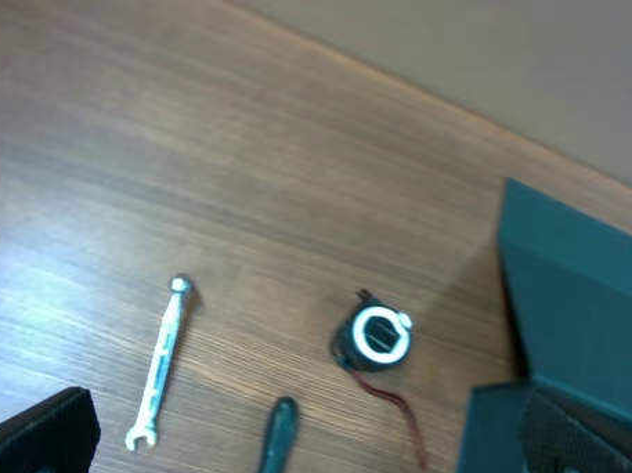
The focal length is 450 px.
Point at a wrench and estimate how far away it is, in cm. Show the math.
Position in the image: (143, 429)
Opposite edges: (141, 437), (187, 278)
Apparent size = √((187 − 141)² + (437 − 278)²) = 166 px
Real size ≈ 11.9 cm
Distance = focal length × real size / apparent size = 450 × 11.9 / 166 = 32.3 cm
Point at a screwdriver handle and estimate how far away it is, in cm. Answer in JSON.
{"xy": [281, 429], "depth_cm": 33.2}
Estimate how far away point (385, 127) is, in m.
0.479
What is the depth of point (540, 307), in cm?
39.4
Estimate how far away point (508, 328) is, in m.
0.430
